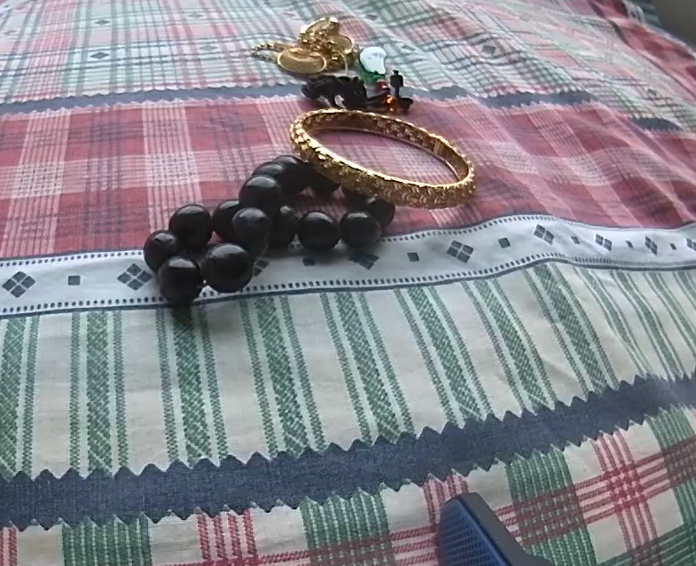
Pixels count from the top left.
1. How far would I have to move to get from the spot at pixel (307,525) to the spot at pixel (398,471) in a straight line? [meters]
0.025 m
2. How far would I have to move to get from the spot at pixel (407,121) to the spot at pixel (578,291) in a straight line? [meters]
0.102 m
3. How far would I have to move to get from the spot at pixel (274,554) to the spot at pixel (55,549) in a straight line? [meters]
0.046 m
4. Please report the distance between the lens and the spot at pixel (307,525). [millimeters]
107 mm
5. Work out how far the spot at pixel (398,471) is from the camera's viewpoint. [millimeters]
119 mm
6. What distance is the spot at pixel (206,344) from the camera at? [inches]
5.2 in
